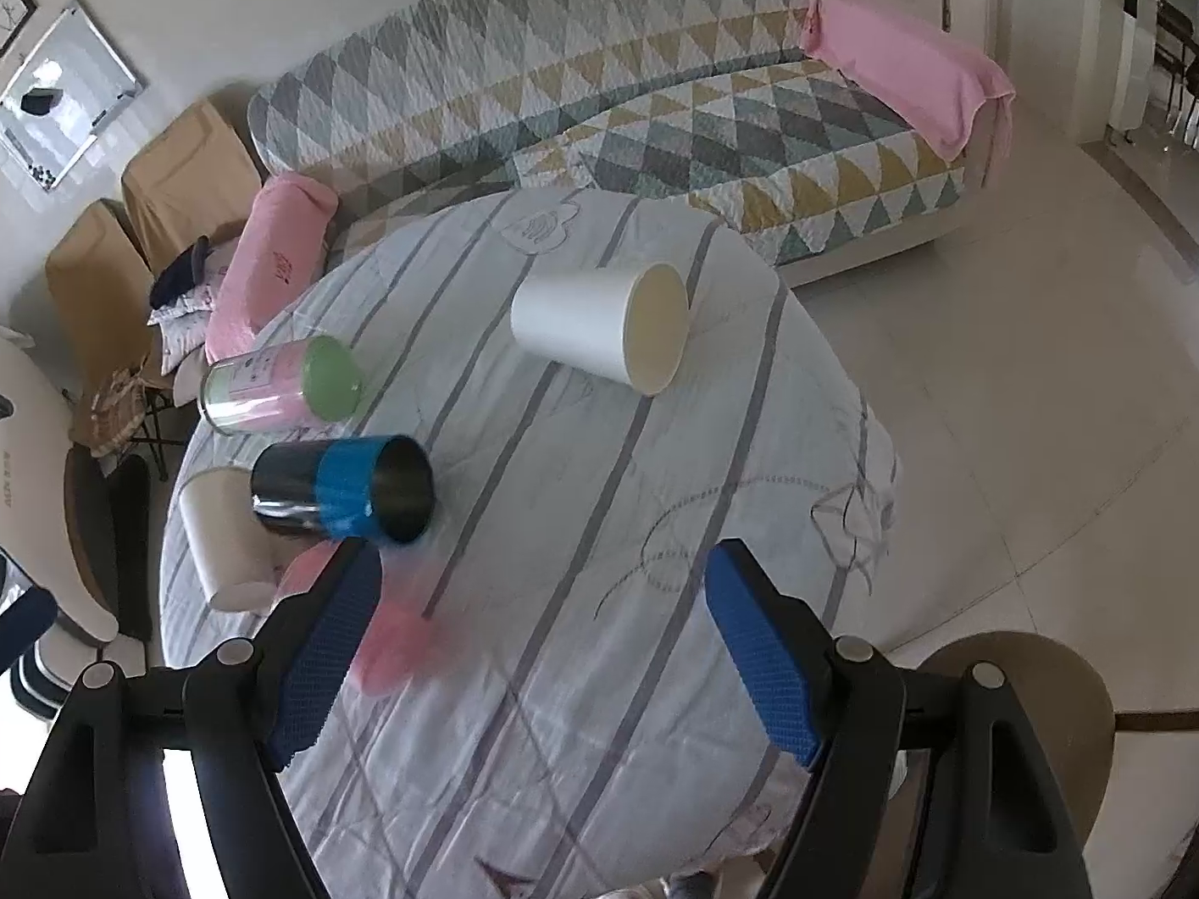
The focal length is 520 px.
**Question:** Asked to hand over the left-hand one of the two as seen in the picture, which would you give, the black-and-blue metal cup at (369, 487) or the white paper cup at (613, 323)?
**Answer:** The black-and-blue metal cup

**Question:** If a line-scan sensor read this frame column by column starting from the right edge, which would it capture first, the black-and-blue metal cup at (369, 487) or the white paper cup at (613, 323)?
**Answer:** The white paper cup

